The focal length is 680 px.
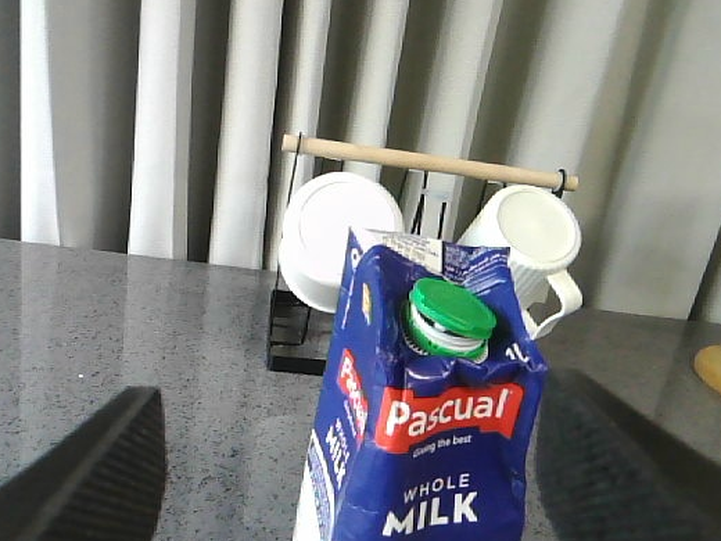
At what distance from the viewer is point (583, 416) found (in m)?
0.097

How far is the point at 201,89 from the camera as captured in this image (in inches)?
26.41

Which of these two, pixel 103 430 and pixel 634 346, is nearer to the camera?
pixel 103 430

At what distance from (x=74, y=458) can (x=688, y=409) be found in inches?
23.65

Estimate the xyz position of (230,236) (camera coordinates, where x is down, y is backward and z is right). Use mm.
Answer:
(-35, -707, -134)

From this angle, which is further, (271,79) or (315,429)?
(271,79)

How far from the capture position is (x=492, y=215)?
1.630 feet

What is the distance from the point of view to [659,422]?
1.848 ft

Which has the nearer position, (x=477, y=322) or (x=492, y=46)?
(x=477, y=322)

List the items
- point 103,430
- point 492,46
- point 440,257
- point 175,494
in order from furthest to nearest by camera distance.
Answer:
1. point 492,46
2. point 175,494
3. point 440,257
4. point 103,430

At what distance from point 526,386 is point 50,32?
576mm

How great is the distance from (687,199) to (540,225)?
1.031ft

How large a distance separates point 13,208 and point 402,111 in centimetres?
42.2

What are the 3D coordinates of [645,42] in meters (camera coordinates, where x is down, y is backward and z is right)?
(-0.234, -0.701, 0.292)

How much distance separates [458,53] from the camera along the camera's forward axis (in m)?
0.650

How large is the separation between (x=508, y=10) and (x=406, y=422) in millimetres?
560

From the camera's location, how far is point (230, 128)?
2.173ft

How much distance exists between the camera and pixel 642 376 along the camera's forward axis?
635 millimetres

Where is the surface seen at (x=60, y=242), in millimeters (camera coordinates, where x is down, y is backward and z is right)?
(-29, -693, -302)

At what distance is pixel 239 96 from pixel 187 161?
88 millimetres

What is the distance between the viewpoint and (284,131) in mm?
670

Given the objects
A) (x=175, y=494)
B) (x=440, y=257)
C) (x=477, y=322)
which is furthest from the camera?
(x=175, y=494)

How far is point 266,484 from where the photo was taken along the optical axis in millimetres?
418
